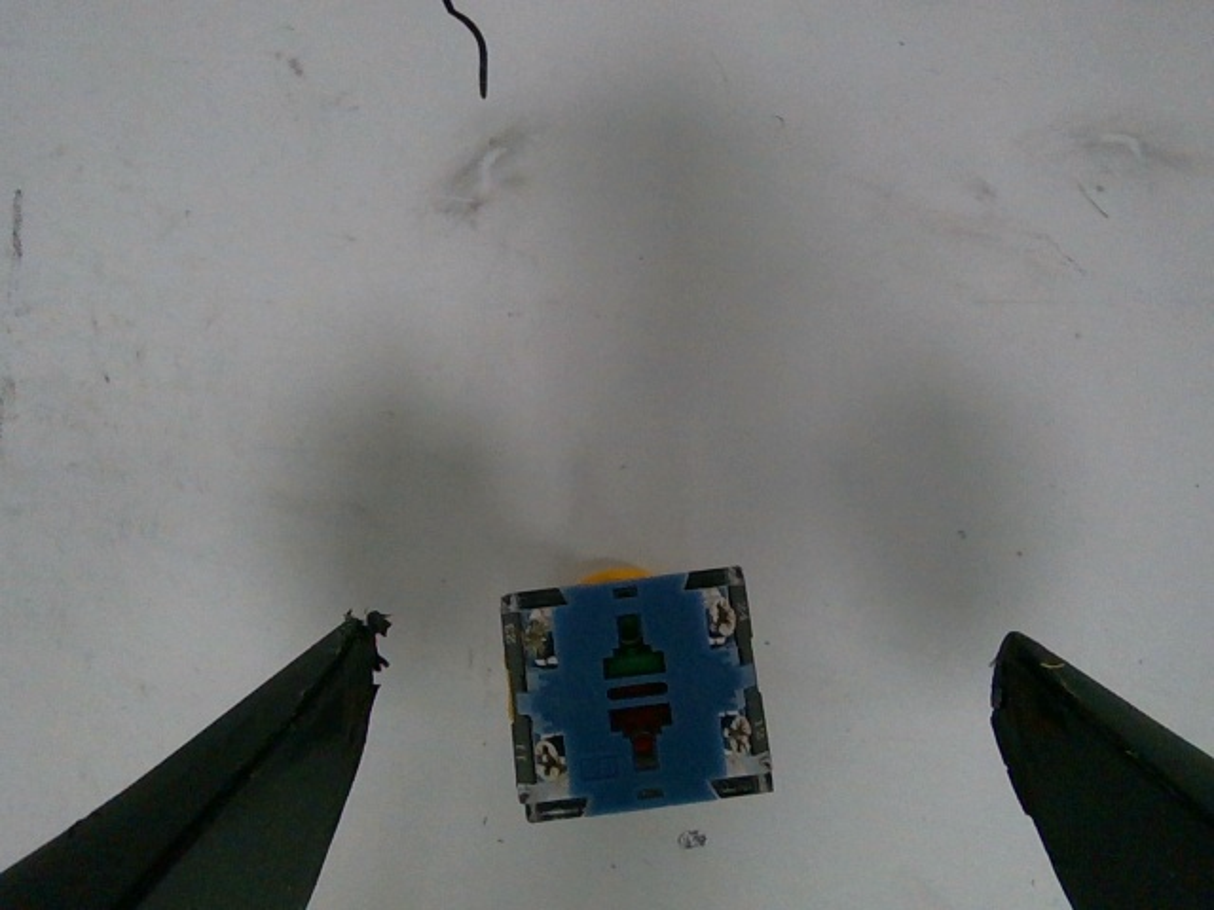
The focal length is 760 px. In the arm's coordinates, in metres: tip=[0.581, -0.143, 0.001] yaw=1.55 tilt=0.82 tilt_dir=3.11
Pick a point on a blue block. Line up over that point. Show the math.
Blue block: at (638, 691)
Spot straight below the gripper: (674, 624)
Error right in the image ≈ -0.005 m
Error up in the image ≈ -0.008 m
Image right, in the arm's axes = (cos(yaw), sin(yaw)) = (cos(1.55), sin(1.55)) = (0.021, 1.000)
Image up, in the arm's axes = (-sin(yaw), cos(yaw)) = (-1.000, 0.021)
Move = error right · image right + error up · image up = -0.005 · (0.021, 1.000) + (-0.008) · (-1.000, 0.021) = (0.008, -0.005) m
New position = tip + move = (0.581, -0.143) + (0.008, -0.005) = (0.589, -0.148) m
Distance to move = √(0.008² + (-0.005)²) = 0.009 m
Already lined up (within 0.02 m)? 0.009 < 0.02, so yes
